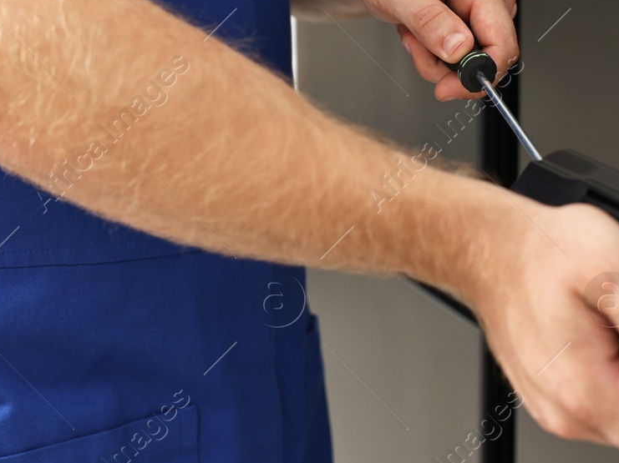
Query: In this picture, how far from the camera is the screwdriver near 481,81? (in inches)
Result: 39 in.
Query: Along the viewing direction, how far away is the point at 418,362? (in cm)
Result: 135 cm.
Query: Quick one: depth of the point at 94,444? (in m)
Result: 0.96 m.
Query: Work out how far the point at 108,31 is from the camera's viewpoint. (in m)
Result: 0.81 m.
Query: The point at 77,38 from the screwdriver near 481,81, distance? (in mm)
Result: 286 mm.
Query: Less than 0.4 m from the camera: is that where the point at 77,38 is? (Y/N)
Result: N.
